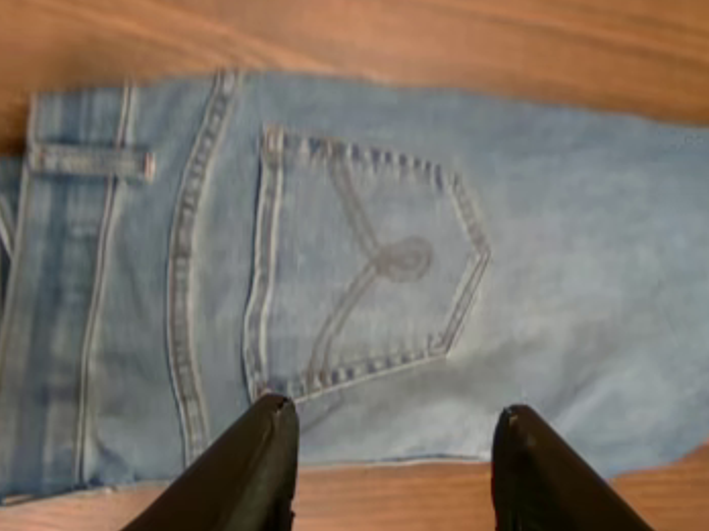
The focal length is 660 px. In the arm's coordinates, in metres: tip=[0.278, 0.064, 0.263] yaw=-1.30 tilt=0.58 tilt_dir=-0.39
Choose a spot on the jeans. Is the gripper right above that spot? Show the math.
Jeans: at (418, 257)
Where the gripper would land: (206, 253)
Gap right in the picture ≈ 0.122 m
Gap up in the picture ≈ -0.006 m
Picture right, in the arm's axes = (cos(yaw), sin(yaw)) = (cos(-1.30), sin(-1.30)) = (0.267, -0.964)
Picture up, in the arm's axes = (-sin(yaw), cos(yaw)) = (0.964, 0.267)
Move = gap right × picture right + gap up × picture up = 0.122 × (0.267, -0.964) + (-0.006) × (0.964, 0.267) = (0.027, -0.119) m
New position = tip + move = (0.278, 0.064) + (0.027, -0.119) = (0.305, -0.055) m
Length of the move = √(0.027² + (-0.119)²) = 0.122 m
Lined up (within 0.02 m)? 0.122 ≥ 0.02, so no
